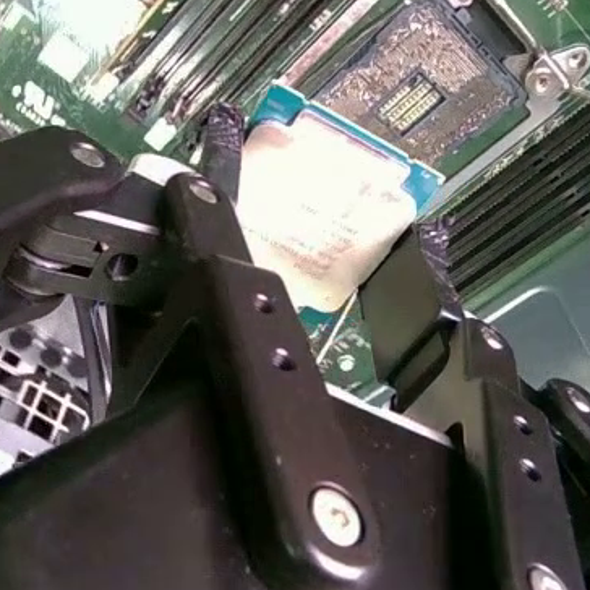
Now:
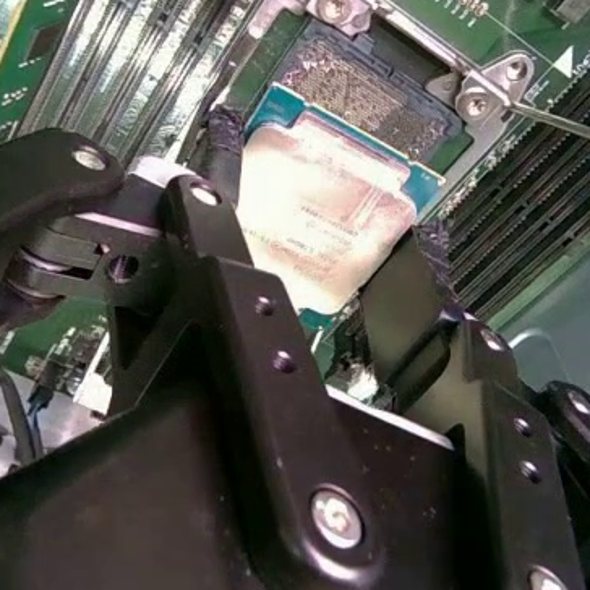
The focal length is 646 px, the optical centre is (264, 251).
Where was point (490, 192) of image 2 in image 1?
[534, 160]
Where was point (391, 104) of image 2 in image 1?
[473, 72]
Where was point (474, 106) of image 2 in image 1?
[540, 83]
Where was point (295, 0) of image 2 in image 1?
out of view
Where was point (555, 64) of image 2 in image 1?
out of view
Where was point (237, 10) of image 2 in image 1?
out of view
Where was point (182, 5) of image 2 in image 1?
out of view
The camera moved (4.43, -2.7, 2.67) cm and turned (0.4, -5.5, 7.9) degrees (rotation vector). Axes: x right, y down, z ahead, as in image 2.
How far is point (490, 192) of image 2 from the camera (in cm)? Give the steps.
In image 1: (534, 160)
Lens distortion: small
Corrected for the turn = (534, 160) rotated by (-0.4, 5.5, -7.9) degrees = (594, 118)
Shift in x = 594 - 490 = 104 px
Pixels from centre = 594 - 264 = 330 px
Depth = (focal length × move right - pixels from centre × move ahead) / shift = (646 × 4.43 - 330 × 2.67) / 104 = (2861.78 - 881.1) / 104 = 1980.68 / 104 = 19.0 cm
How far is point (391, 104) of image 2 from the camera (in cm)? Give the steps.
In image 1: (473, 72)
Lens distortion: small
Corrected for the turn = (473, 72) rotated by (-0.4, 5.5, -7.9) degrees = (516, 38)
Shift in x = 516 - 391 = 125 px
Pixels from centre = 516 - 264 = 252 px
Depth = (focal length × move right - pixels from centre × move ahead) / shift = (646 × 4.43 - 252 × 2.67) / 125 = (2861.78 - 672.84) / 125 = 2188.94 / 125 = 17.5 cm
